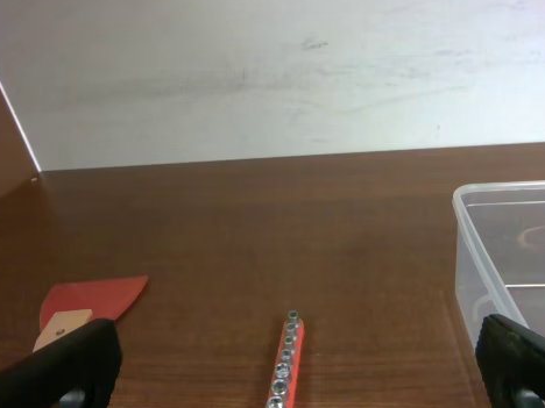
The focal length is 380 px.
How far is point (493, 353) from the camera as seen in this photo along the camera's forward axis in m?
0.085

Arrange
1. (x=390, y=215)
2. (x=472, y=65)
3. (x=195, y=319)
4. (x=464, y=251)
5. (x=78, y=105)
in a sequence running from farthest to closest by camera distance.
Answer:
(x=78, y=105), (x=472, y=65), (x=390, y=215), (x=195, y=319), (x=464, y=251)

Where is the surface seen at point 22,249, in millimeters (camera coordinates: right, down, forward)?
(-305, 56, 486)

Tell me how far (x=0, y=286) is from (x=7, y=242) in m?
0.104

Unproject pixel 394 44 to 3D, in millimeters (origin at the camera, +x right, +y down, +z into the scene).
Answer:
(176, -231, 533)

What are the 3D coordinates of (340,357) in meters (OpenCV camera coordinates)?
(0.052, 0.116, 0.282)

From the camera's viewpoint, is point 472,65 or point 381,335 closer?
point 381,335

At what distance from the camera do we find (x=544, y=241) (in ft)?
0.971

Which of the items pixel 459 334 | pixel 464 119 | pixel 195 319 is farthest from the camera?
pixel 464 119

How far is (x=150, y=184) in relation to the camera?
0.613 m

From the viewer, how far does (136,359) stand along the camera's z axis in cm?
30.9

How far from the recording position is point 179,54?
58.7 centimetres

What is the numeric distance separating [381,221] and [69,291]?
34.1 cm

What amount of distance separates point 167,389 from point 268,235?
8.00 inches

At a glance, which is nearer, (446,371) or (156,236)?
(446,371)

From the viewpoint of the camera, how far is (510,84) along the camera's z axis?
532 millimetres

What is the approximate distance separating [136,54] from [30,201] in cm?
28.2

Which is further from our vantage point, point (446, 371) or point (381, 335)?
point (381, 335)

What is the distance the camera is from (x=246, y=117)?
622 millimetres

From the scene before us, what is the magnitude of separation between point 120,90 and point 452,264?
0.558 m

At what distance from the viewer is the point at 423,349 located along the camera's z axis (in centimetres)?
27.7

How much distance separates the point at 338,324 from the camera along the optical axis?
31.0cm

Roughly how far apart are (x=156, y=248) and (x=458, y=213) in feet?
1.080
